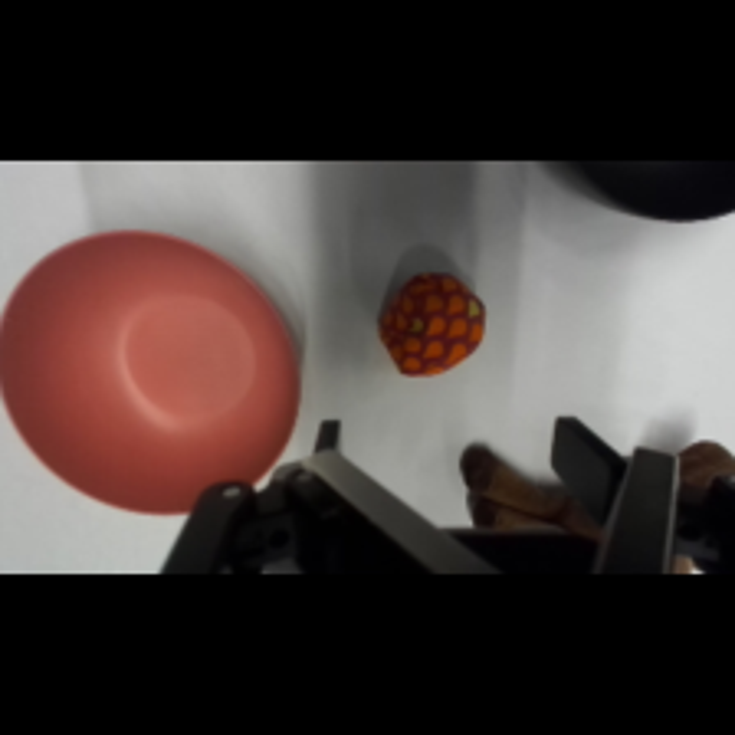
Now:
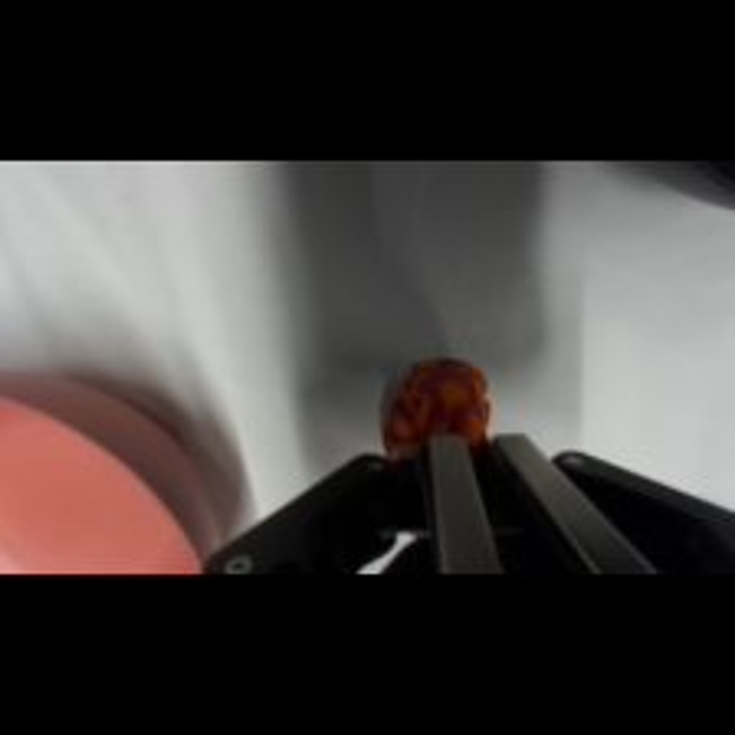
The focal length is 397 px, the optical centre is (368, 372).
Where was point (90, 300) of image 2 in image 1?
[229, 218]
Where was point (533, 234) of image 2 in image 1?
[503, 215]
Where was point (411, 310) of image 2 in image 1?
[426, 252]
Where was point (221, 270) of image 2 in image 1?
[314, 211]
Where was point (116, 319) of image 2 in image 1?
[243, 233]
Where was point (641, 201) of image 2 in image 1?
[566, 205]
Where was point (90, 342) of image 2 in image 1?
[223, 246]
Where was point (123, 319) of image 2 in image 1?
[247, 233]
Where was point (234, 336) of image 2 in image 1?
[315, 254]
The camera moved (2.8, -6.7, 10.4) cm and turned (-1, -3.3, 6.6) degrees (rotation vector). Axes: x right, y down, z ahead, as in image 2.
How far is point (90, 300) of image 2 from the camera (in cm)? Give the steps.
Same point in image 1: (229, 218)
Lens distortion: small
Corrected for the turn = (229, 218) rotated by (1, 3.3, -6.6) degrees = (237, 229)
Shift in x = 237 − 90 = 147 px
Pixels from centre = 237 − 368 = -131 px
Depth = (focal length × move right − pixels from centre × move ahead) / shift = (397 × 2.8 − (-131) × 10.4) / 147 = (1111.6 − (-1362.4)) / 147 = 2474 / 147 = 16.8 cm
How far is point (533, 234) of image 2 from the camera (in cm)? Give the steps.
Same point in image 1: (503, 215)
Lens distortion: small
Corrected for the turn = (503, 215) rotated by (1, 3.3, -6.6) degrees = (510, 187)
Shift in y = 187 − 234 = -47 px
Pixels from centre = 187 − 372 = -185 px
Depth = (focal length × move down − pixels from centre × move ahead) / shift = (397 × (-6.7) − (-185) × 10.4) / (-47) = (-2659.9 − (-1924)) / (-47) = -735.9 / (-47) = 15.7 cm
